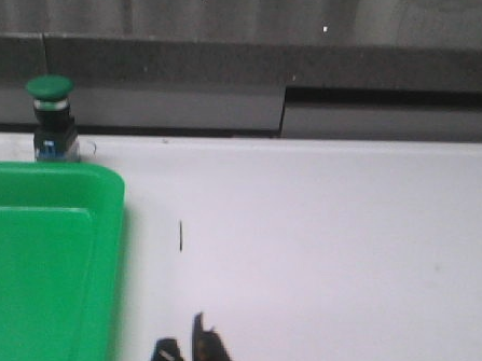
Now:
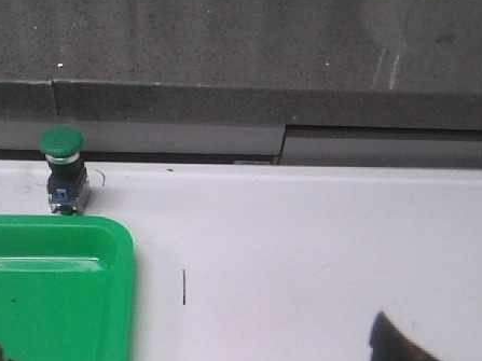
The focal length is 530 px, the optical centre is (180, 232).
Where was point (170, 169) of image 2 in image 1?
[166, 141]
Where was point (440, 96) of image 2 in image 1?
[444, 53]
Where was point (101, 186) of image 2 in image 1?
[92, 154]
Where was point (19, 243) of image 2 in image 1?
[0, 189]
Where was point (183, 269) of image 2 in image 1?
[180, 221]
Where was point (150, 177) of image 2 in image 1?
[144, 145]
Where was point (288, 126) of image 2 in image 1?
[287, 92]
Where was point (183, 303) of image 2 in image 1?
[180, 249]
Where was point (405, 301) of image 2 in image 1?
[425, 249]
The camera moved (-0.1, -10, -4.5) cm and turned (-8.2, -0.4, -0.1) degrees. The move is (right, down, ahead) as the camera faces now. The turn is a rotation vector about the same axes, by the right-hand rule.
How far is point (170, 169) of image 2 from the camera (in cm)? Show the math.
Match in image 1: (166, 141)
Lens distortion: small
With the camera's turn undone = (166, 141) rotated by (8.2, 0.4, 0.1) degrees = (170, 60)
Parallax in y = 60 - 169 = -109 px
Pixels from centre = 60 - 232 = -172 px
Depth = (focal length * move down - pixels from centre * move ahead) / parallax = (530 * (-10) - (-172) * (-4.5)) / (-109) = (-5300 - 774) / (-109) = -6074 / (-109) = 55.7 cm
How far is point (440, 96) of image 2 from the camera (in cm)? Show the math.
Match in image 1: (444, 53)
Lens distortion: small
With the camera's turn undone = (444, 53) rotated by (8.2, 0.4, 0.1) degrees = (466, -37)
Parallax in y = -37 - 96 = -133 px
Pixels from centre = -37 - 232 = -269 px
Depth = (focal length * move down - pixels from centre * move ahead) / parallax = (530 * (-10) - (-269) * (-4.5)) / (-133) = (-5300 - 1210.5) / (-133) = -6510.5 / (-133) = 49.0 cm
